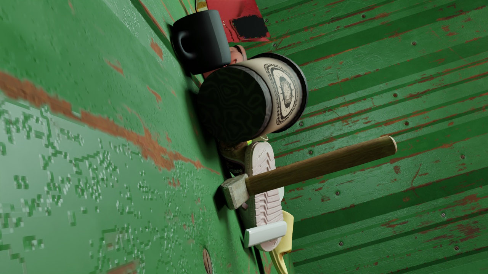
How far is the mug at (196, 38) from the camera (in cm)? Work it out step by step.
Edge pixels: (191, 14), (208, 72)
Physical size ≈ 10.6 cm
Apparent size = √((208 − 191)² + (72 − 14)²) = 60 px
Focal length ≈ 350 px
Distance = focal length × physical size ÷ apparent size = 350 × 10.6 ÷ 60 = 61.8 cm
